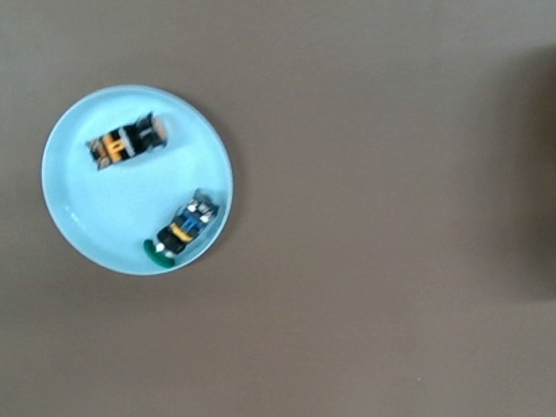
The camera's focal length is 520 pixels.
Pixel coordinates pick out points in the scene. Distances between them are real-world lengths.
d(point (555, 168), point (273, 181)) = 28 cm
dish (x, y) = (89, 213)
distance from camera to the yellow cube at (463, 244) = No yellow cube in view
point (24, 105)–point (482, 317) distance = 52 cm
